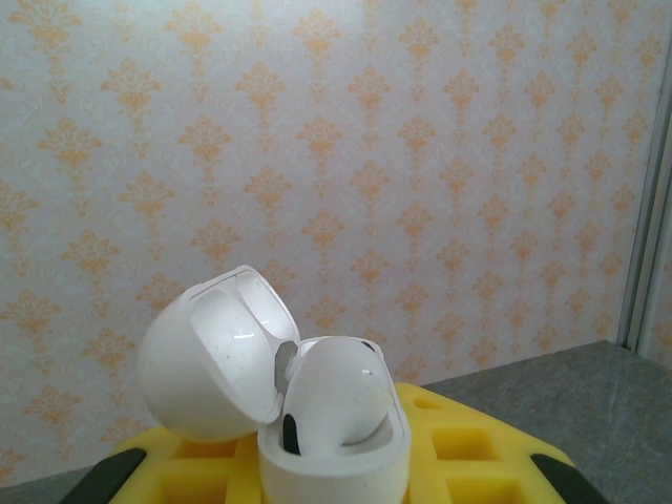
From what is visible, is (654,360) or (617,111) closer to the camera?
(617,111)

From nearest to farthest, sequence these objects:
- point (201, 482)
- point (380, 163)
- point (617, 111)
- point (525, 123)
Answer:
point (201, 482)
point (380, 163)
point (525, 123)
point (617, 111)

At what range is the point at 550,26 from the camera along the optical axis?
1.991ft

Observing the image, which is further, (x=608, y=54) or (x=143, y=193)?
(x=608, y=54)

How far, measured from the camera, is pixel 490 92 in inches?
23.68

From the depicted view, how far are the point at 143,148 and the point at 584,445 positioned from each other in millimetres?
676

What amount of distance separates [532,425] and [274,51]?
614 mm

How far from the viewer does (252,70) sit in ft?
1.61

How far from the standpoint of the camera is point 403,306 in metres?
0.65

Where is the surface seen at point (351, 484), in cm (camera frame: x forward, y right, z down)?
(4.9, 0.2, 2.7)

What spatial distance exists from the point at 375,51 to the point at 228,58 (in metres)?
0.19

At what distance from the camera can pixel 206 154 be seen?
497mm

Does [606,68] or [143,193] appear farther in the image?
[606,68]

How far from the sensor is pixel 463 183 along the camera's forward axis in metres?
0.63

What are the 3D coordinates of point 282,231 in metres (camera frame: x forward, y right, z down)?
(0.552, -0.064, -0.029)

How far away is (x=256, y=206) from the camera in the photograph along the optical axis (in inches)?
20.95

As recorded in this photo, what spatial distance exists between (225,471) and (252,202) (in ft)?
1.60

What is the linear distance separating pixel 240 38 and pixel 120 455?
1.655 feet

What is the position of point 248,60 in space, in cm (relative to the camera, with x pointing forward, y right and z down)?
(48.6, -9.8, -22.8)

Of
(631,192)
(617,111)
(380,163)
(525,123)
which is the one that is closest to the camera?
(380,163)

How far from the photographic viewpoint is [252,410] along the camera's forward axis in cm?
5.6

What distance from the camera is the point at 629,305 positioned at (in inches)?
31.70

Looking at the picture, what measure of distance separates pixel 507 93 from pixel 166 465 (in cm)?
67.7
